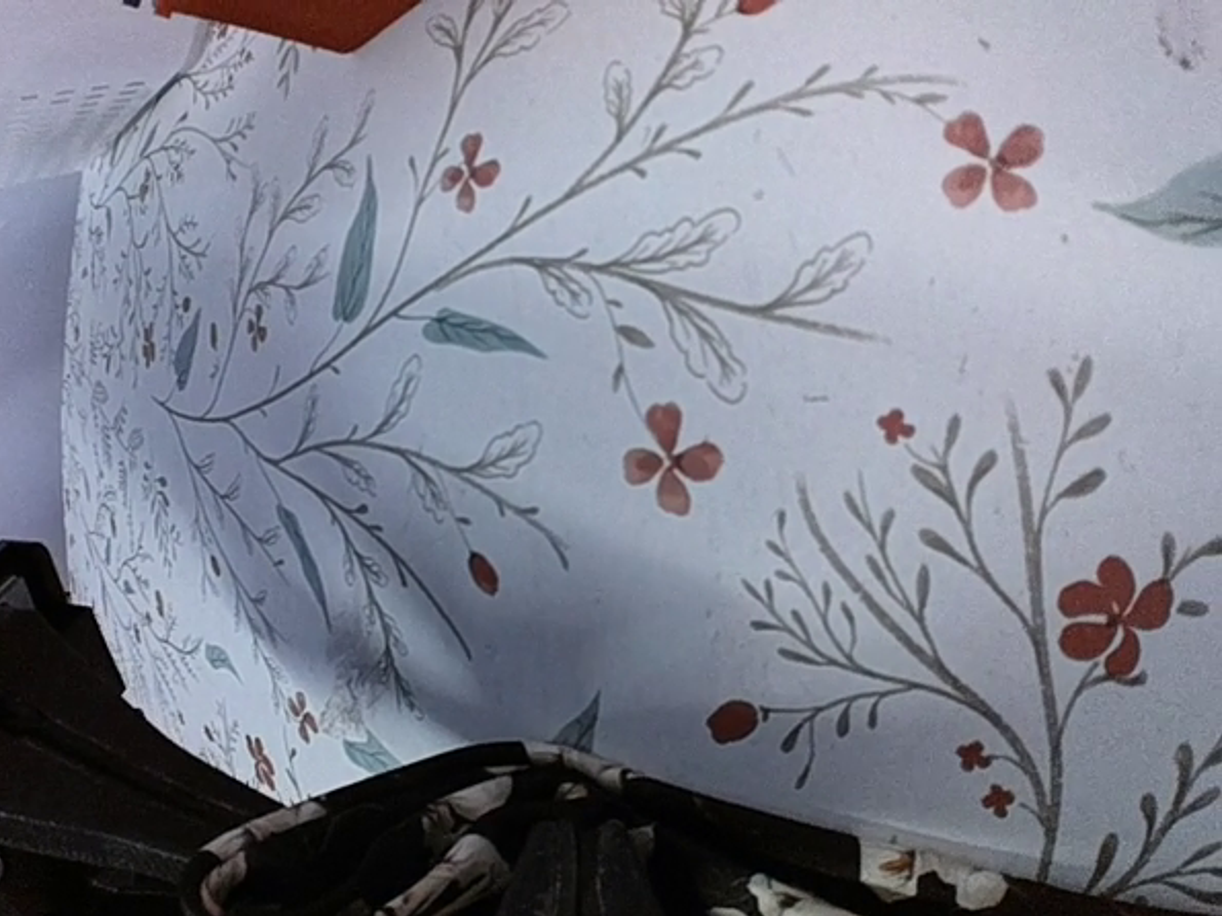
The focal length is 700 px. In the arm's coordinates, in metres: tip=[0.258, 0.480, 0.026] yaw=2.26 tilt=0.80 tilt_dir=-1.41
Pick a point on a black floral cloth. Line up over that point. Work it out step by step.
Black floral cloth: pixel (491, 863)
Where the gripper would land: (627, 817)
Gap right in the picture ≈ -0.006 m
Gap up in the picture ≈ 0.000 m
Picture right, in the arm's axes = (cos(yaw), sin(yaw)) = (cos(2.26), sin(2.26)) = (-0.636, 0.772)
Picture up, in the arm's axes = (-sin(yaw), cos(yaw)) = (-0.772, -0.636)
Move = gap right × picture right + gap up × picture up = -0.006 × (-0.636, 0.772) + 0.000 × (-0.772, -0.636) = (0.004, -0.005) m
Goal = tip + move = (0.258, 0.480) + (0.004, -0.005) = (0.262, 0.475) m
Distance to move = √(0.004² + (-0.005)²) = 0.006 m
Already lined up (within 0.02 m)? 0.006 < 0.02, so yes
